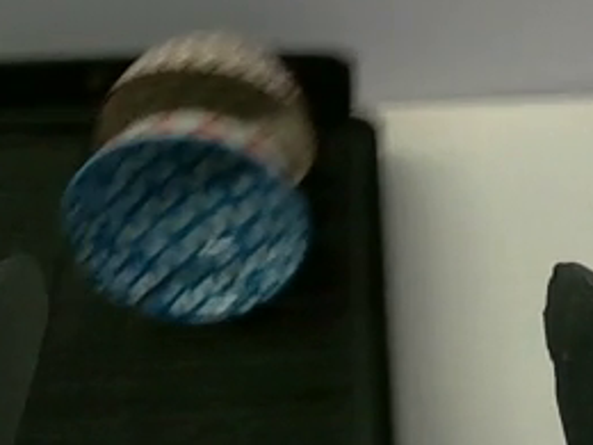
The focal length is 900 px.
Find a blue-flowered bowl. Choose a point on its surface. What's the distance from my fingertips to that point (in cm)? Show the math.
Where the fingertips would meet: at (289, 283), depth ≈ 14.9 cm
Blue-flowered bowl: at (183, 227), depth ≈ 44.7 cm
Forward = object depth - fingertip depth = 44.7 - 14.9 = 29.8 cm
Right of the fingertips ≈ -6.4 cm
Down from the fingertips ≈ 0.9 cm
Total distance = √(forward² + right² + down²) = √(29.8² + (-6.4)² + 0.9²) = 30.5 cm
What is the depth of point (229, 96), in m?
0.440
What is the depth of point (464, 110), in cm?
62.2
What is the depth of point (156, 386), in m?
0.463
